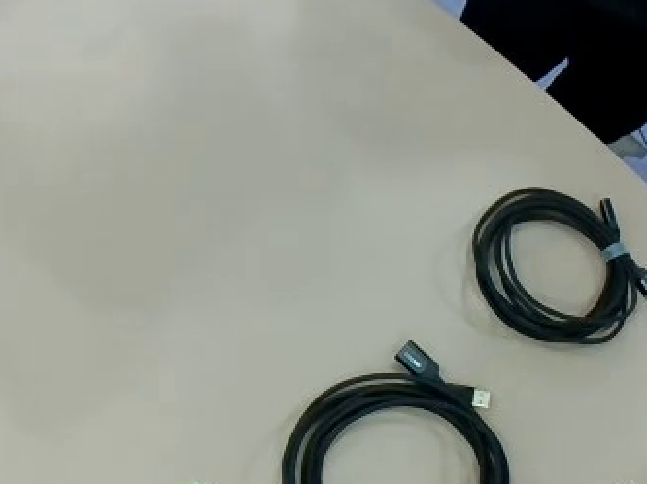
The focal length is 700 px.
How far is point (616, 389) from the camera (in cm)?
53.3
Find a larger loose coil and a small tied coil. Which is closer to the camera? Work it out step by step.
Larger loose coil: pixel (494, 481), depth ≈ 47.8 cm
Small tied coil: pixel (620, 267), depth ≈ 54.9 cm
Depths: 47.8 < 54.9
Closer: larger loose coil
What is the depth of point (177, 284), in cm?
50.6
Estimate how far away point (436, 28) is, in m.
0.620
